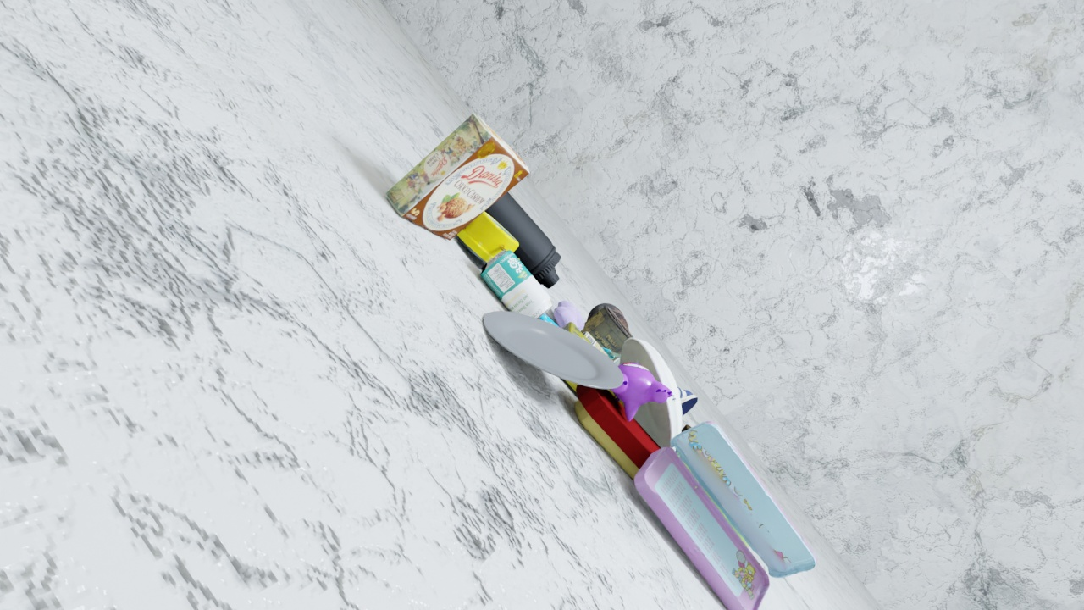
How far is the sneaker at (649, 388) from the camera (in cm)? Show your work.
Edge pixels: (619, 365), (693, 406)
Real size across the line of sight ≈ 15.1 cm
Size in the image = √((693 − 619)² + (406 − 365)²) = 85 px
Focal length ≈ 780 px
Distance = focal length × real size / size in the image = 780 × 15.1 / 85 = 138.6 cm
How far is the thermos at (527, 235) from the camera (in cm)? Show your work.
Edge pixels: (492, 204), (558, 280)
Real size across the line of sight ≈ 16.2 cm
Size in the image = √((558 − 492)² + (280 − 204)²) = 101 px
Distance = focal length × real size / size in the image = 780 × 16.2 / 101 = 125.1 cm
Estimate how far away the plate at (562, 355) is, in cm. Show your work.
Edge pixels: (482, 318), (623, 380)
Real size across the line of sight ≈ 18.0 cm
Size in the image = √((623 − 482)² + (380 − 318)²) = 154 px
Distance = focal length × real size / size in the image = 780 × 18.0 / 154 = 91.2 cm
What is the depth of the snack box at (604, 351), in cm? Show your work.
Edge pixels: (573, 322), (573, 392)
Real size across the line of sight ≈ 10.0 cm
Size in the image = 392 − 322 = 70 px
Distance = focal length × real size / size in the image = 780 × 10.0 / 70 = 111.4 cm
